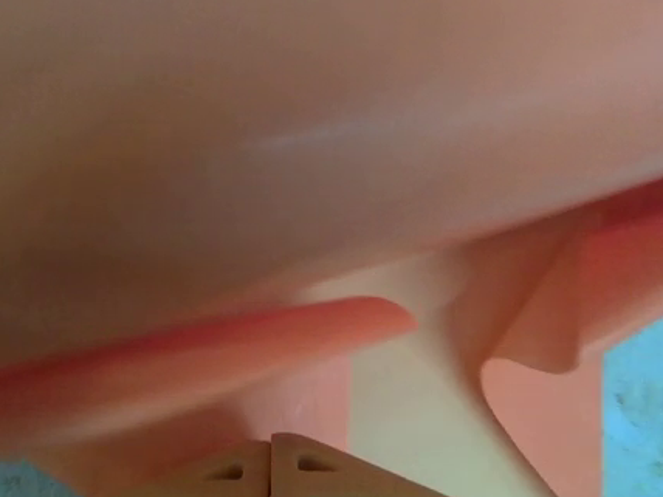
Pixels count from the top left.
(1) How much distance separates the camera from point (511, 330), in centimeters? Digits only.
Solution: 12.2
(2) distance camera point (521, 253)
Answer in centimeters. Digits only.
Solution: 12.9
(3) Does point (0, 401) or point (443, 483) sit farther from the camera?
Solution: point (443, 483)
